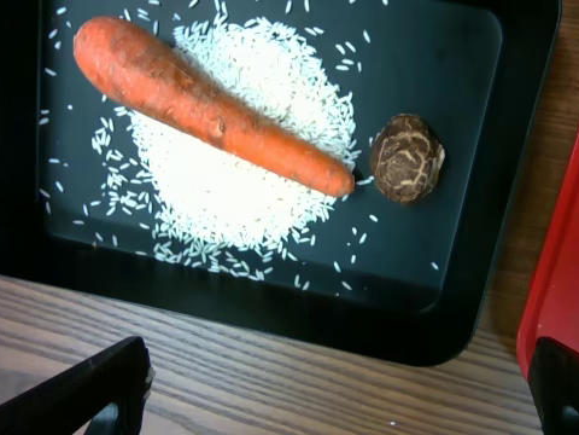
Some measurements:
The distance from the camera to the black tray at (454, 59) is 0.197 m.
Seen from the hand camera, aiming at the black tray calls for a shift up.
The lateral move that lines the hand up with the black tray is 0.057 m to the right.
